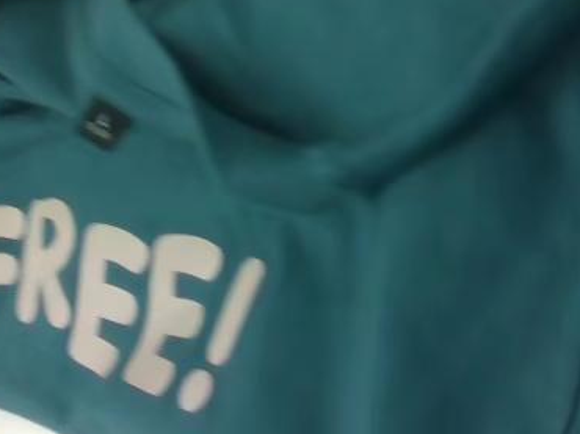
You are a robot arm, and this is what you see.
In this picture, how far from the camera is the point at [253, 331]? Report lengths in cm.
30.6 cm
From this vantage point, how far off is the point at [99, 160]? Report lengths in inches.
14.4 in
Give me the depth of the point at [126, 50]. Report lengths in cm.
35.1 cm
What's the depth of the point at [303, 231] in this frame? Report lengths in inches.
11.8 in
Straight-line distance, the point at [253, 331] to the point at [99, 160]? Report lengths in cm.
10.3 cm
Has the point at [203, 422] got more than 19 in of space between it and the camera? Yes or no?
no
